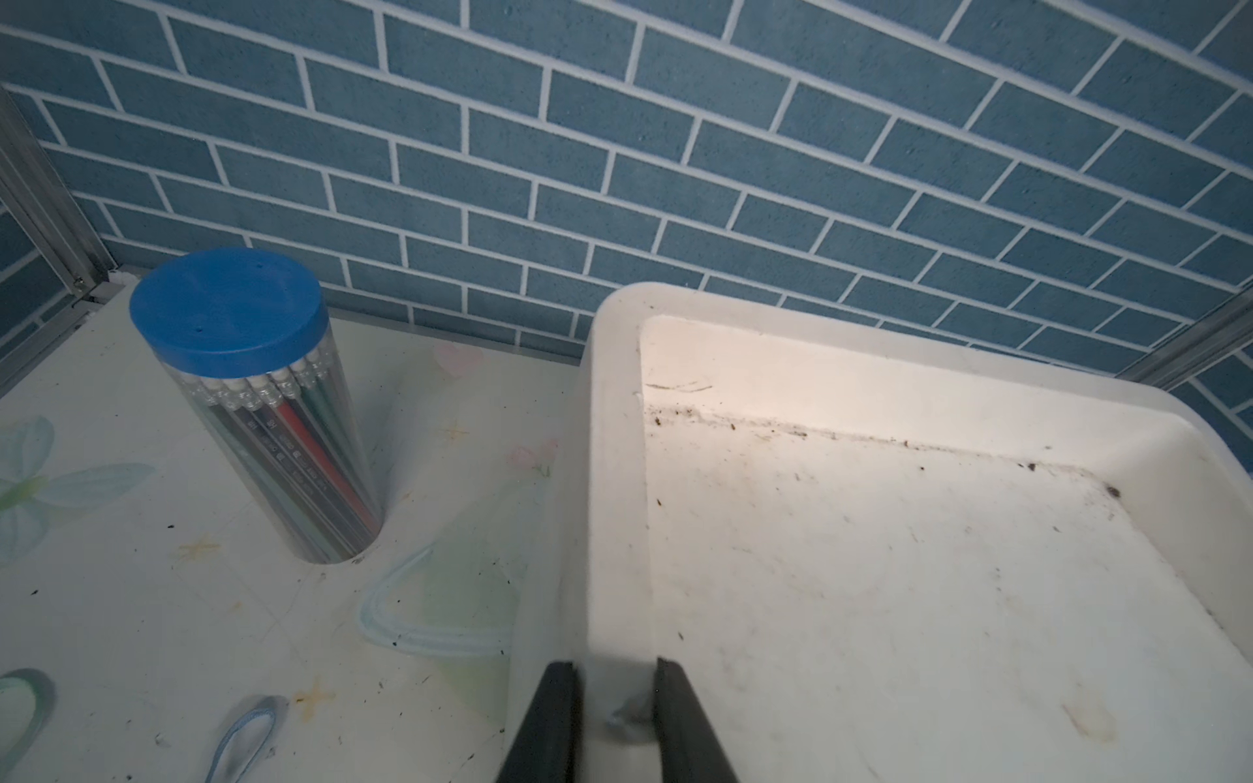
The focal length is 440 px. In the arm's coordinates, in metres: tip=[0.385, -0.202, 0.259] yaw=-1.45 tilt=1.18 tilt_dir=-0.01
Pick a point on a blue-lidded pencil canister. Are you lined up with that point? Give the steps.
Blue-lidded pencil canister: pixel (228, 314)
Going straight down, the gripper lands at: (612, 668)
Offset right in the picture ≈ -0.154 m
Offset up in the picture ≈ 0.133 m
Picture right, in the arm's axes = (cos(yaw), sin(yaw)) = (cos(-1.45), sin(-1.45)) = (0.121, -0.993)
Picture up, in the arm's axes = (-sin(yaw), cos(yaw)) = (0.993, 0.121)
Move = offset right × picture right + offset up × picture up = -0.154 × (0.121, -0.993) + 0.133 × (0.993, 0.121) = (0.113, 0.169) m
New position = tip + move = (0.385, -0.202) + (0.113, 0.169) = (0.498, -0.033) m
Distance to move = √(0.113² + 0.169²) = 0.203 m
Lined up (within 0.02 m)? 0.203 ≥ 0.02, so no
